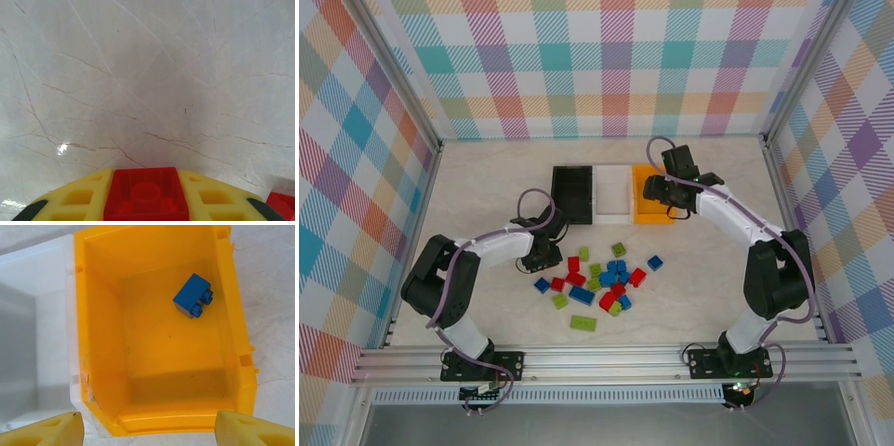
the orange bin at (104,345) observed depth (cm):
19.4
3D dist the orange bin at (104,345) to point (93,261) (cm):
7.9
depth of point (8,384) (cm):
22.8
measured distance point (151,237) to point (184,238) (cm):
3.0
which nearer point (151,237) vs point (50,227):
point (151,237)
farthest of point (7,352) and point (184,238):
point (7,352)
